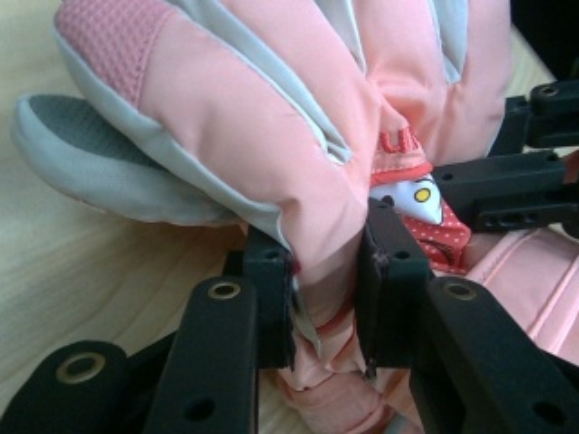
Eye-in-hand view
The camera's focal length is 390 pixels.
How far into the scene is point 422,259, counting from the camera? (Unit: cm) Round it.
7 cm from the camera.
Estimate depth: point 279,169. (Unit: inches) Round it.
Looks like 3 in.
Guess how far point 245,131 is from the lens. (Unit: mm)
I'd say 73 mm.
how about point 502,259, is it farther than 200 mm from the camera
no
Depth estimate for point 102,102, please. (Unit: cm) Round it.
8 cm from the camera.
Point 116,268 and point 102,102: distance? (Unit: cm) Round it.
7 cm
